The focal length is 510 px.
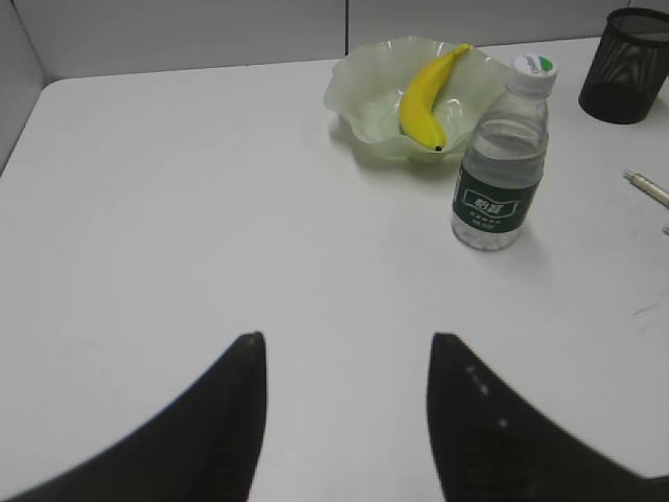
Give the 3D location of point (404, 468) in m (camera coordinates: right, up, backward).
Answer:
(0.046, -0.154, -0.339)

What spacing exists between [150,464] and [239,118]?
0.573 m

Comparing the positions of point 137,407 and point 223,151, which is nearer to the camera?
point 137,407

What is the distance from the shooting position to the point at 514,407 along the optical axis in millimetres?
85

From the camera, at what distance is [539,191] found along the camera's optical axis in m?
0.519

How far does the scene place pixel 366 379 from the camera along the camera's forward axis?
0.382 meters

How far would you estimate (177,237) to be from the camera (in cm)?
48.0

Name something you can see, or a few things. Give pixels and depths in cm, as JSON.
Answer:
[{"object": "plate", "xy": [366, 90], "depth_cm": 61.1}, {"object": "pen holder", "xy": [628, 63], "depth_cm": 55.1}, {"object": "bottle", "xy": [504, 167], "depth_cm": 39.6}]

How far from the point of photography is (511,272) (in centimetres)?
44.9

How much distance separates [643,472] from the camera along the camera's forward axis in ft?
1.107

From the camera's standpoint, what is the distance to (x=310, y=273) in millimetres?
450

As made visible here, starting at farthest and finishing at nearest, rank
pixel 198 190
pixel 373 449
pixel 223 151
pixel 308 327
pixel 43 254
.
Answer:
1. pixel 223 151
2. pixel 198 190
3. pixel 43 254
4. pixel 308 327
5. pixel 373 449

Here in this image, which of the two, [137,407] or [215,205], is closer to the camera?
[137,407]

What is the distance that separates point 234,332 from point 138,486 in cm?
35.5

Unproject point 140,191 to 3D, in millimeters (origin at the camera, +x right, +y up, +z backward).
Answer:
(-197, 41, -524)

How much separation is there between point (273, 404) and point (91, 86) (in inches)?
19.67

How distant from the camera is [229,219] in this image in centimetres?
49.7

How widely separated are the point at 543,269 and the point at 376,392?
0.620 feet
